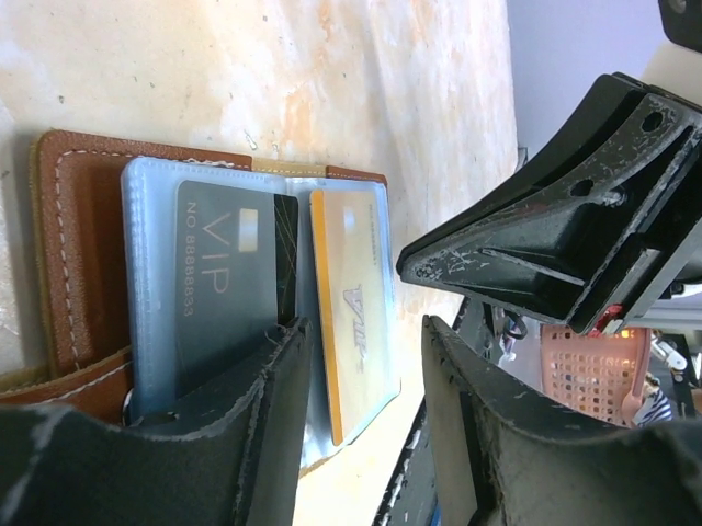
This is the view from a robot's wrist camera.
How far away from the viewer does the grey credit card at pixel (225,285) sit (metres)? 0.111 metres
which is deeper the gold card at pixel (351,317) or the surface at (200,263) The gold card at pixel (351,317)
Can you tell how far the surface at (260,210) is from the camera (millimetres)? 123 millimetres
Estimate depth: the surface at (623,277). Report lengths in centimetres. 19.1 centimetres
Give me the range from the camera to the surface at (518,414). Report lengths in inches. 2.8 inches
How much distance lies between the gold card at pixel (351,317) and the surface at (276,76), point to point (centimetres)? 8.4 centimetres
